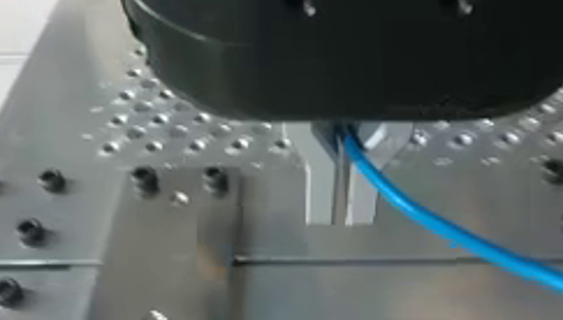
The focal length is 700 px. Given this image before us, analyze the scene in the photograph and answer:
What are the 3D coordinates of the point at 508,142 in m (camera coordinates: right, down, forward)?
(0.100, -0.008, 0.309)

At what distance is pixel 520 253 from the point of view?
260 millimetres

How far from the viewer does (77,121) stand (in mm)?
341

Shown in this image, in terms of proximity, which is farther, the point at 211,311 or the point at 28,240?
the point at 28,240

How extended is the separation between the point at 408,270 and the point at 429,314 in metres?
0.021

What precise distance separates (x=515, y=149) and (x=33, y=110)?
0.230 metres

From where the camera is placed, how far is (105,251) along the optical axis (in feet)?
0.878

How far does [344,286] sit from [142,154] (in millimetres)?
118

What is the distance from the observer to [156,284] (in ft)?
0.837

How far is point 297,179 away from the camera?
30.0 centimetres

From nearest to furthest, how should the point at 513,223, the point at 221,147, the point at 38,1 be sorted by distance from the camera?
the point at 513,223, the point at 221,147, the point at 38,1

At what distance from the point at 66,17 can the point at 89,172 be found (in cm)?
14.7

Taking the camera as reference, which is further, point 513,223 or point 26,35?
point 26,35

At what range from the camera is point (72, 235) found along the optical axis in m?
0.282

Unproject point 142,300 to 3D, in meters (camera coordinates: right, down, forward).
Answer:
(-0.049, 0.050, 0.250)

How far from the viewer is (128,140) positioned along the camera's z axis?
1.076ft

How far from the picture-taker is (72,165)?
1.036 feet

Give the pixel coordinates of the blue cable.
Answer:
(531, 267)
